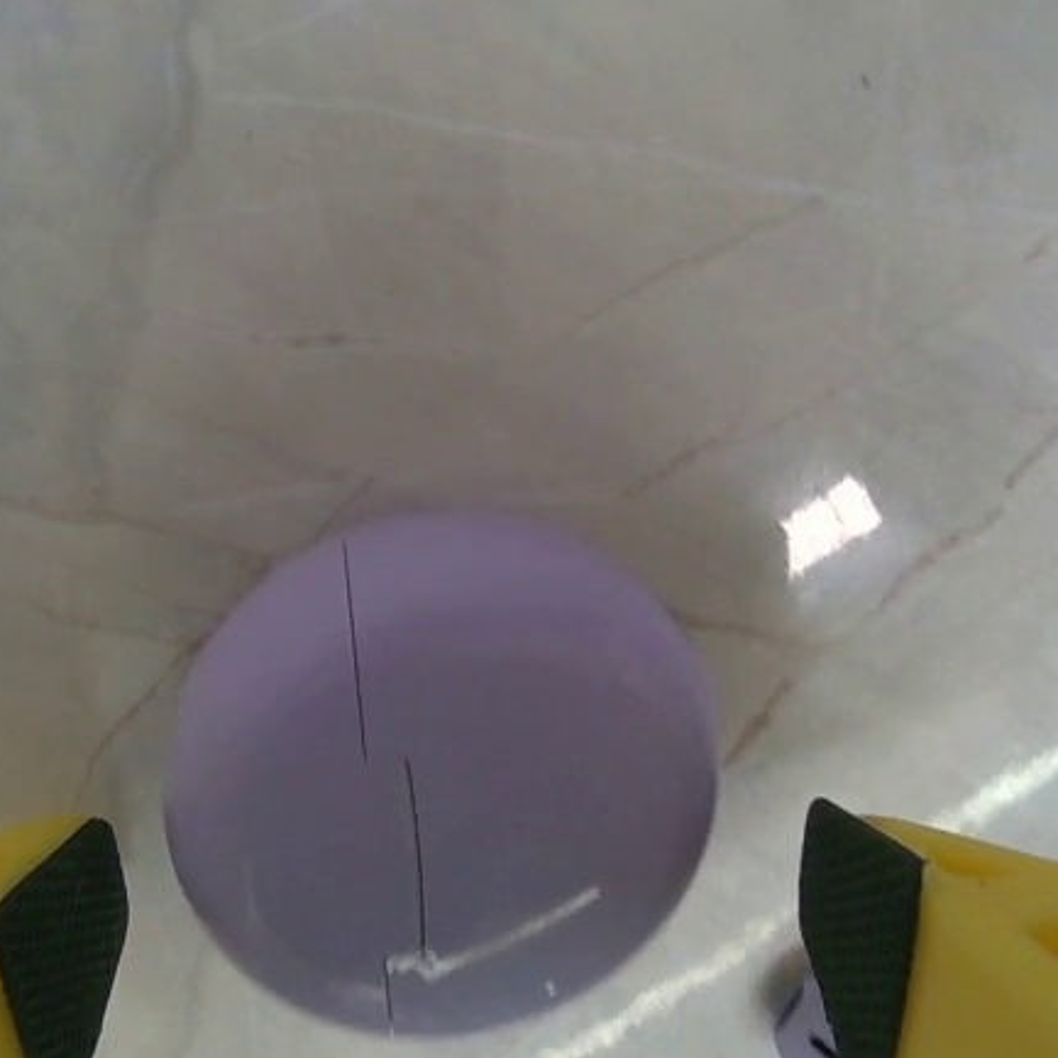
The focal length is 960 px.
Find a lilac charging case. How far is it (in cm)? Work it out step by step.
Position in the image: (441, 780)
Edges: (169, 773), (717, 773)
Span in pixels = 717 − 169 = 548 px
Real span ≈ 4.7 cm
Distance = focal length × real span ÷ span in pixels = 960 × 4.7 ÷ 548 = 8.2 cm
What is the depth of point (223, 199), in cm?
8.1
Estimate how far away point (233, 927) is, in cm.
7.7
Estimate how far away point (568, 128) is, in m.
0.083
